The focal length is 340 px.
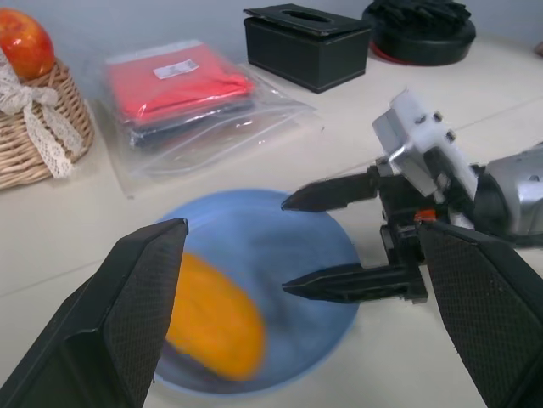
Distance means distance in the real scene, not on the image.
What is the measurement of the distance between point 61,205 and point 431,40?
0.63m

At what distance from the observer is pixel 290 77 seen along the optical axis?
1.869ft

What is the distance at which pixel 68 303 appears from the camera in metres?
0.06

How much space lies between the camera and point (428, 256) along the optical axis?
0.10m

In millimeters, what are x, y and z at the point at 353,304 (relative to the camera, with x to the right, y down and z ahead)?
(58, 71, 242)

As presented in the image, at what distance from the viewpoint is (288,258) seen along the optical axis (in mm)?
290

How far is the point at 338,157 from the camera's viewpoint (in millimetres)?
404

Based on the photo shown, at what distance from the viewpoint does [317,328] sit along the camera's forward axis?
0.24 m

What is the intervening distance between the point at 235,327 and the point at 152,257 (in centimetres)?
15.5

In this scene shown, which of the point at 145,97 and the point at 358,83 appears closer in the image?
the point at 145,97

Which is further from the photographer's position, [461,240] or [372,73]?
[372,73]

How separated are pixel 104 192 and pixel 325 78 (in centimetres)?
36.6

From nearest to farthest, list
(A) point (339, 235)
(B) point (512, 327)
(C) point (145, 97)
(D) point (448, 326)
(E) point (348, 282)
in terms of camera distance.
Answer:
1. (B) point (512, 327)
2. (D) point (448, 326)
3. (E) point (348, 282)
4. (A) point (339, 235)
5. (C) point (145, 97)

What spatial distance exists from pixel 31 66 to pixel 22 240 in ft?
0.62

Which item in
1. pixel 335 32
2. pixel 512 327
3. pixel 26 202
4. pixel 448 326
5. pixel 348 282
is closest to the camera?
pixel 512 327

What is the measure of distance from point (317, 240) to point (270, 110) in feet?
0.70

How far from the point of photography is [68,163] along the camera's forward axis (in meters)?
0.38

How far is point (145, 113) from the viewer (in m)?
0.39

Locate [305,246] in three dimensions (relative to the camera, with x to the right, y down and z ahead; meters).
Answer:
(0.030, 0.035, 0.298)

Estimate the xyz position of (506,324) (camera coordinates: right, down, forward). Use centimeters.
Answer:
(4.6, 2.3, 6.5)

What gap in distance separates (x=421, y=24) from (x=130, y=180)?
56.9 cm

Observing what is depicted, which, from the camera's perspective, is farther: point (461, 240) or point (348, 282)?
point (348, 282)

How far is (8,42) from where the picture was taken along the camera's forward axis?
0.34 meters
